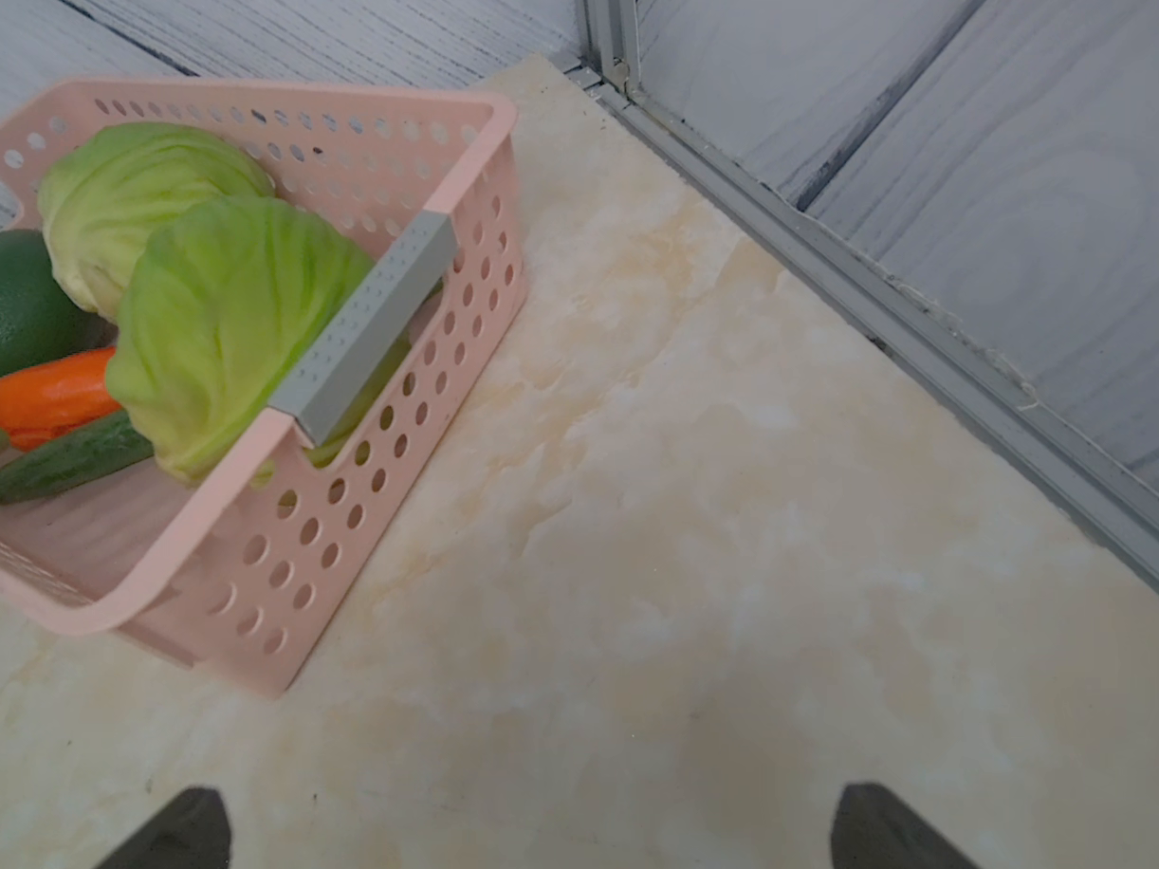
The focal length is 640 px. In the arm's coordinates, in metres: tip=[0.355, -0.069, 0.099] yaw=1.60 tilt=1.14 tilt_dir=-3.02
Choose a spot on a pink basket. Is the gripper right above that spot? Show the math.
Pink basket: pixel (219, 568)
Going straight down, the gripper lands at: (604, 853)
Offset right in the picture ~ -0.083 m
Offset up in the picture ~ 0.049 m
Picture right, in the arm's axes = (cos(yaw), sin(yaw)) = (cos(1.60), sin(1.60)) = (-0.029, 1.000)
Picture up, in the arm's axes = (-sin(yaw), cos(yaw)) = (-1.000, -0.029)
Move = offset right * picture right + offset up * picture up = -0.083 * (-0.029, 1.000) + 0.049 * (-1.000, -0.029) = (-0.047, -0.084) m
Target = tip + move = (0.355, -0.069) + (-0.047, -0.084) = (0.308, -0.153) m
Distance to move = sqrt((-0.047)**2 + (-0.084)**2) = 0.096 m
Lined up (within 0.02 m)? 0.096 >= 0.02, so no
